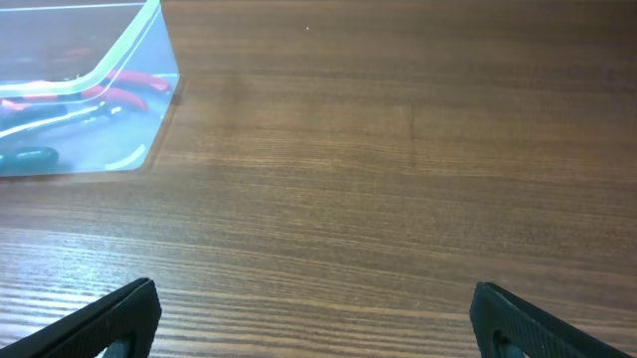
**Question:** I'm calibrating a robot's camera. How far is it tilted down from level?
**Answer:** 50°

